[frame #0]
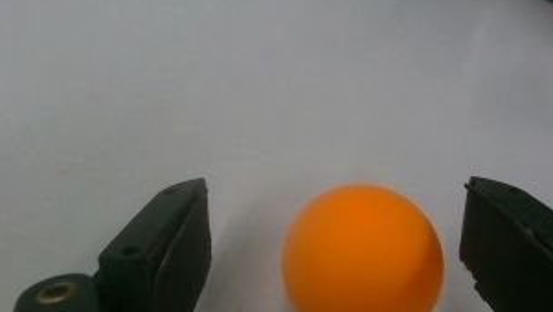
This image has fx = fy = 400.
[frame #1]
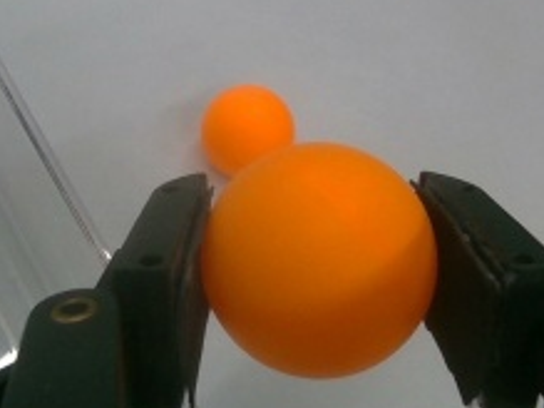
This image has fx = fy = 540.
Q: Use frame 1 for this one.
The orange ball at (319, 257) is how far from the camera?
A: About 7.1 cm.
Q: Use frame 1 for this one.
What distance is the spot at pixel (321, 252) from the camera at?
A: About 7.2 cm from the camera.
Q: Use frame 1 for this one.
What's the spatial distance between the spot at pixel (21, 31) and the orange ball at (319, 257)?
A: Roughly 22.5 cm.
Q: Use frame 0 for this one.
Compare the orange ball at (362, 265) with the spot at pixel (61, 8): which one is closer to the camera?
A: The orange ball at (362, 265) is closest.
